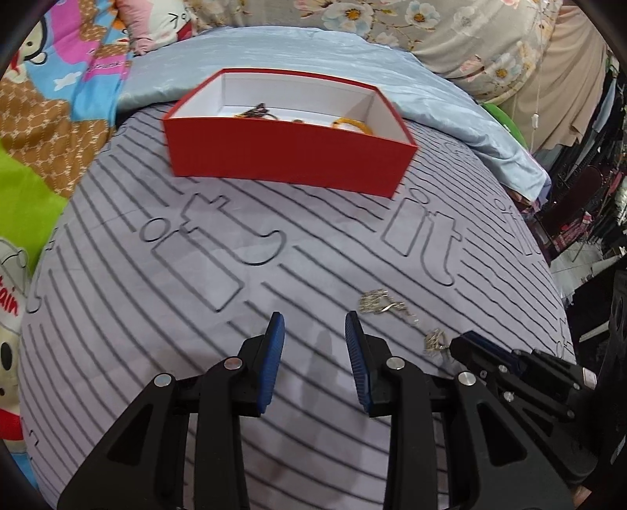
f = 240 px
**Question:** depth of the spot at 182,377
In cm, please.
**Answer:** 11.9 cm

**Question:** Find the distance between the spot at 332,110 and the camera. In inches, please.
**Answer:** 12.4 in

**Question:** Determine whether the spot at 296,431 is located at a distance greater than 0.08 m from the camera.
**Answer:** yes

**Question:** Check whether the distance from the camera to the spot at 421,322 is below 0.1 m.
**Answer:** no

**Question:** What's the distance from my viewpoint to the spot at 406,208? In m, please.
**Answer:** 0.231 m

